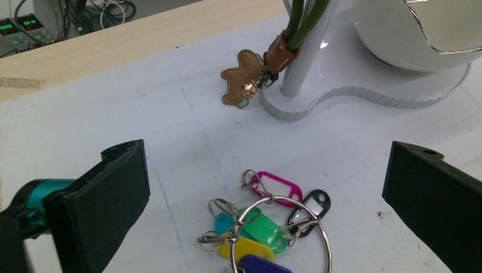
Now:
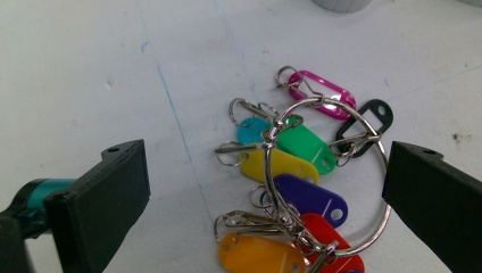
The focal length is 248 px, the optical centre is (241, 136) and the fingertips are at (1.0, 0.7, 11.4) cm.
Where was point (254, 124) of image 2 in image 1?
[226, 217]
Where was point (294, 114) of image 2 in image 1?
[254, 208]
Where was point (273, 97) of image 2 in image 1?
[240, 192]
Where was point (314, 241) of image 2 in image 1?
out of view
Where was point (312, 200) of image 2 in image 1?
out of view
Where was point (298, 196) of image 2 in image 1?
[259, 271]
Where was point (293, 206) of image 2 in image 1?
out of view
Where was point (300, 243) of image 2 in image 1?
out of view
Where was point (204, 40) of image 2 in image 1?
[189, 151]
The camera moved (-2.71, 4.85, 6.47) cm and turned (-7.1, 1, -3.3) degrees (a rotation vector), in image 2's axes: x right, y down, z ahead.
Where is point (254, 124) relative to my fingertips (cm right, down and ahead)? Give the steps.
Match in image 1: (226, 217)
Lens distortion: small
Without the rotation = (226, 217) rotated by (7.1, -1, 3.3) degrees = (219, 183)
Shift in y = 183 - 124 = 59 px
Pixels from centre = 183 - 136 = 47 px
Depth = (focal length * move down - pixels from centre * move ahead) / shift = (248 * 4.85 - 47 * 6.47) / 59 = (1202.8 - 304.09) / 59 = 898.71 / 59 = 15.2 cm
Right of the camera = (x - centre x) * depth / focal length = (254 - 241) * 15.2 / 248 = 0.8 cm
Down from the camera = (y - centre y) * depth / focal length = (124 - 136) * 15.2 / 248 = -0.7 cm
From the fingertips = (right, down, depth) - fingertips = (0.8, -0.7, 15.2) - (1.0, 0.7, 11.4) = (-0.2, -1.4, 3.8) cm
Between the fingers? no
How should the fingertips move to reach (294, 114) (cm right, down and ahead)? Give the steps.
Match in image 1: (254, 208)
Lens distortion: small
Without the rotation = (254, 208) rotated by (7.1, -1, 3.3) degrees = (246, 176)
Shift in y = 176 - 114 = 62 px
Pixels from centre = 176 - 136 = 40 px
Depth = (focal length * move down - pixels from centre * move ahead) / shift = (248 * 4.85 - 40 * 6.47) / 62 = (1202.8 - 258.8) / 62 = 944 / 62 = 15.2 cm
Right of the camera = (x - centre x) * depth / focal length = (294 - 241) * 15.2 / 248 = 3.2 cm
Down from the camera = (y - centre y) * depth / focal length = (114 - 136) * 15.2 / 248 = -1.3 cm
From the fingertips = (right, down, depth) - fingertips = (3.2, -1.3, 15.2) - (1.0, 0.7, 11.4) = (2.2, -2.0, 3.8) cm
Between the fingers? no
